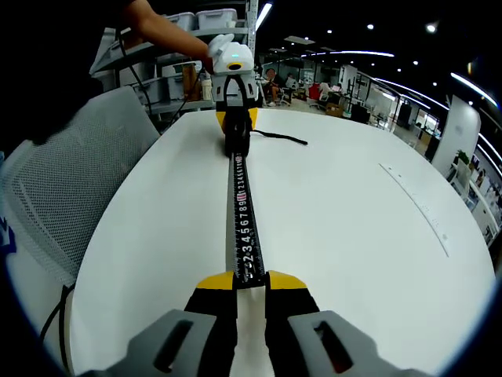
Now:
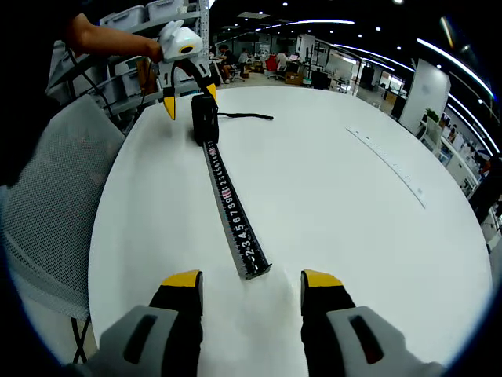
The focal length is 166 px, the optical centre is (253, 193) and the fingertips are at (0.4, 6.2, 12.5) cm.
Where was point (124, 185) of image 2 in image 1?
[147, 180]
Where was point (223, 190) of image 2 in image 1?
[239, 193]
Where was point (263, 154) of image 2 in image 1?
[290, 177]
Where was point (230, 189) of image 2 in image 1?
[247, 194]
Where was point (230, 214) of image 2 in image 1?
[240, 216]
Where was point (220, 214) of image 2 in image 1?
[228, 215]
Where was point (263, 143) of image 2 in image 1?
[293, 166]
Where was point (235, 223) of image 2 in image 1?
[242, 226]
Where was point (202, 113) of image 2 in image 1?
[234, 123]
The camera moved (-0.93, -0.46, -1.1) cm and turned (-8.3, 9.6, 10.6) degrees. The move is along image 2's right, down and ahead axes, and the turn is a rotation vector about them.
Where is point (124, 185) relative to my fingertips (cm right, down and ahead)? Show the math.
Match in image 1: (147, 180)
Lens distortion: too large to triangulate
Depth by eye ≈ 21.6 cm
Right of the camera ≈ -21.5 cm
Down from the camera ≈ -1.3 cm
Offset = (right, down, depth) - fingertips = (-21.5, -1.3, 21.6) - (0.4, 6.2, 12.5) = (-21.9, -7.5, 9.1) cm
Would the fingertips close on that exact spot? no
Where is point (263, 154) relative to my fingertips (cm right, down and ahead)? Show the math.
Match in image 1: (290, 177)
Lens distortion: small
With the camera's turn undone = (290, 177) rotated by (8.3, -9.6, -10.6) degrees = (257, 149)
Disparity in x = 257 - 263 = -6 px, too small to triangulate
Depth by eye ≈ 27.2 cm
Right of the camera ≈ 1.7 cm
Down from the camera ≈ -6.6 cm
Offset = (right, down, depth) - fingertips = (1.7, -6.6, 27.2) - (0.4, 6.2, 12.5) = (1.3, -12.8, 14.7) cm
Would the fingertips close on that exact spot? no
